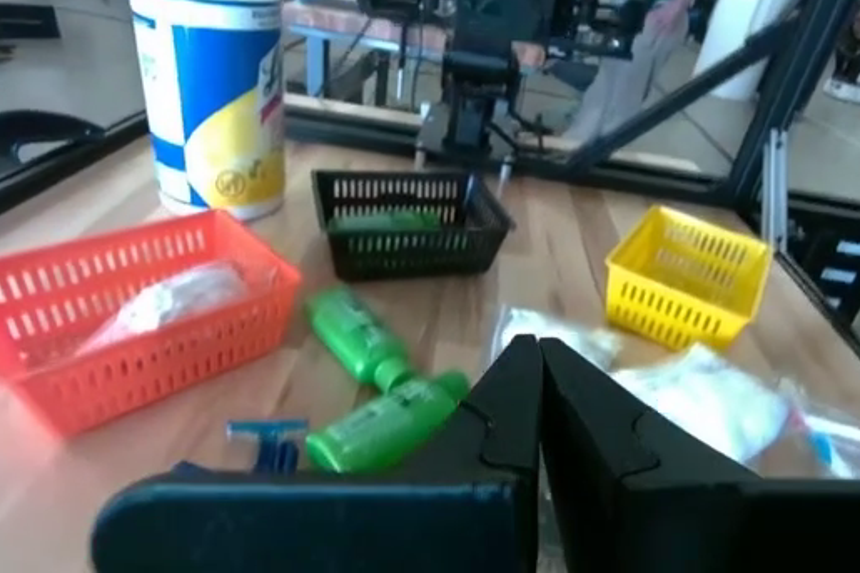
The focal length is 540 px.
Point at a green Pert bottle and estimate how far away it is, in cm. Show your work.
Location: (356, 336)
Edges: (338, 360), (378, 320)
Apparent span = sqrt((378 - 338)^2 + (360 - 320)^2) = 57 px
True span: about 3.7 cm
Depth = focal length * true span / apparent span = 540 * 3.7 / 57 = 35.1 cm
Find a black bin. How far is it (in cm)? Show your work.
Location: (456, 248)
Edges: (321, 225), (513, 225)
Apparent span = 513 - 321 = 192 px
True span: about 15.7 cm
Depth = focal length * true span / apparent span = 540 * 15.7 / 192 = 44.2 cm
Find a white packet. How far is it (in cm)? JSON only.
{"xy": [697, 390], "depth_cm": 33.7}
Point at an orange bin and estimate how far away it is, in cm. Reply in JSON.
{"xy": [40, 296], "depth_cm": 32.0}
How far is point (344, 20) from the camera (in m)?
1.65
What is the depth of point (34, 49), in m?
3.66
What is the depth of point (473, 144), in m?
0.68
